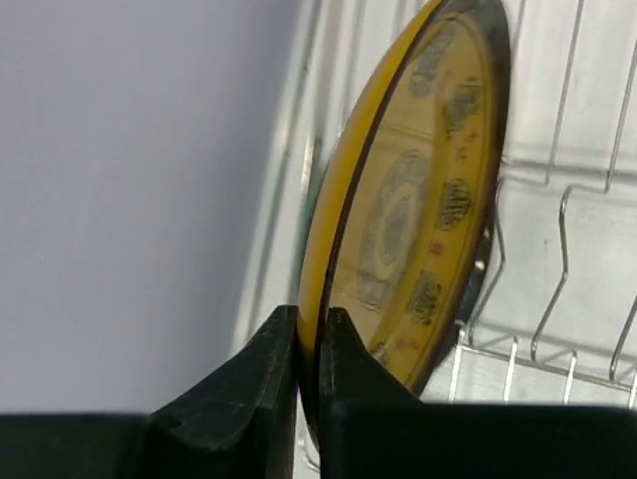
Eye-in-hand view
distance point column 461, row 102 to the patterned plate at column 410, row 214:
4 cm
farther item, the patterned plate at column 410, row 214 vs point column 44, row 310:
point column 44, row 310
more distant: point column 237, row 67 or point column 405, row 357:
point column 237, row 67
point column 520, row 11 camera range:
32 cm
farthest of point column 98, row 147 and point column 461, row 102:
point column 98, row 147
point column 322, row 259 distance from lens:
12 cm
